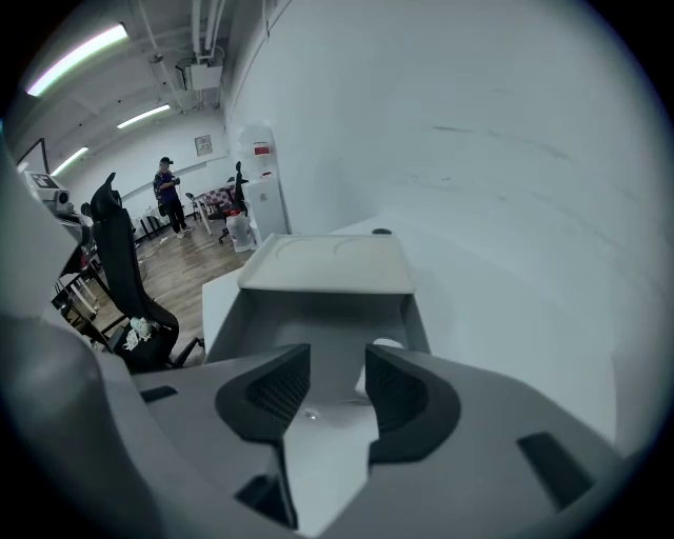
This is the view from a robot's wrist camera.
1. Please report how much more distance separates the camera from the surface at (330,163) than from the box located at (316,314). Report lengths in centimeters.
42.0
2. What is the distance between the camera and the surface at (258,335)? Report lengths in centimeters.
20.6
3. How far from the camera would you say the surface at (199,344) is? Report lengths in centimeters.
79.9
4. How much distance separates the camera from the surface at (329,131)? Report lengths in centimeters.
56.3
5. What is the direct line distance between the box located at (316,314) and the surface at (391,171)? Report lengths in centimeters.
48.2
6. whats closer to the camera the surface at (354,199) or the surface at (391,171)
surface at (391,171)
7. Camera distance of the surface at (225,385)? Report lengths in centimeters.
4.4
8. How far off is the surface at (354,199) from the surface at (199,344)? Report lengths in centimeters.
128.7
